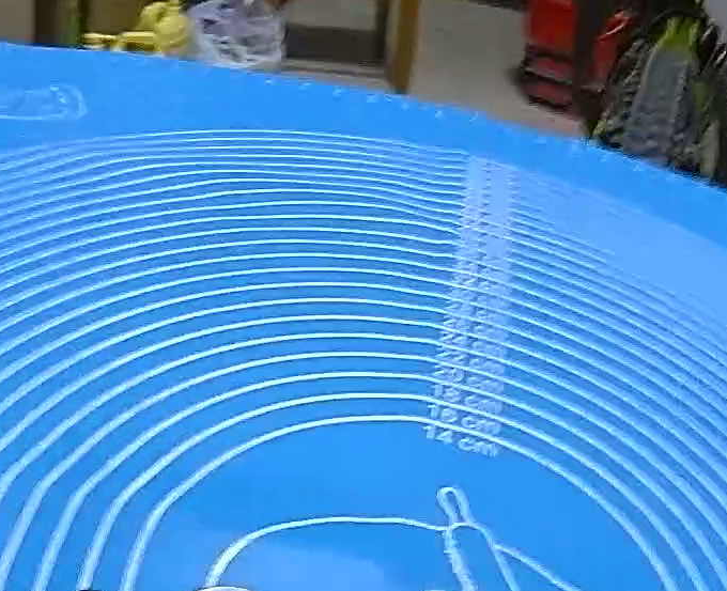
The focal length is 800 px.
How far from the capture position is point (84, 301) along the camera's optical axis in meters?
0.249

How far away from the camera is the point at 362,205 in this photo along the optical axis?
0.333 meters

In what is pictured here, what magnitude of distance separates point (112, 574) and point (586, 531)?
12.2 cm

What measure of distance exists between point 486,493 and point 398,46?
1795 millimetres

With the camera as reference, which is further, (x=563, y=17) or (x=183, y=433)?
(x=563, y=17)

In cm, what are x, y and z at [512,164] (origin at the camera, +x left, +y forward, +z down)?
(-7.7, 40.4, -6.9)

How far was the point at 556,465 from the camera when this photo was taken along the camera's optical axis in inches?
8.70

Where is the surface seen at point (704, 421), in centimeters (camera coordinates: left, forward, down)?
(-11.6, 25.1, 3.9)

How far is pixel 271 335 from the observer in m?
0.250

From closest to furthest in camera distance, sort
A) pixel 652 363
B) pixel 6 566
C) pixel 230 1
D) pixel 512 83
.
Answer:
pixel 6 566
pixel 652 363
pixel 230 1
pixel 512 83

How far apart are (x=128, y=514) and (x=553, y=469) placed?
117 mm

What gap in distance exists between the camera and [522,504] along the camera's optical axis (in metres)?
0.206

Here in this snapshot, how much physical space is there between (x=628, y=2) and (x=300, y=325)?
4.249 feet

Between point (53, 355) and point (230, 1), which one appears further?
point (230, 1)

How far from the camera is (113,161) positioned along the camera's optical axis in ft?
1.113

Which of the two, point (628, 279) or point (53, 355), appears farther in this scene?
point (628, 279)

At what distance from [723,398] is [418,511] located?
0.443 feet

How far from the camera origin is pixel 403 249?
1.014ft

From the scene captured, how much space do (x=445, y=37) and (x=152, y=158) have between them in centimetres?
226.4

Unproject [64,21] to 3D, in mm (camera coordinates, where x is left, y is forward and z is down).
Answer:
(439, 1116, -433)

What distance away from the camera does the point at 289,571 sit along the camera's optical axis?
6.90 inches

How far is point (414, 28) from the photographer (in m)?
1.855

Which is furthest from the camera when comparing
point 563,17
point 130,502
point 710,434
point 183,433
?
point 563,17
